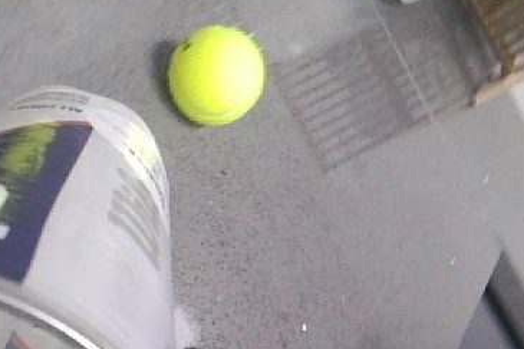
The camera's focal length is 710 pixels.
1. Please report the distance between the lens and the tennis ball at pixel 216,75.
Roughly 46.1 centimeters.
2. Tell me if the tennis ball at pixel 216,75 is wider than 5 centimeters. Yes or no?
Yes.
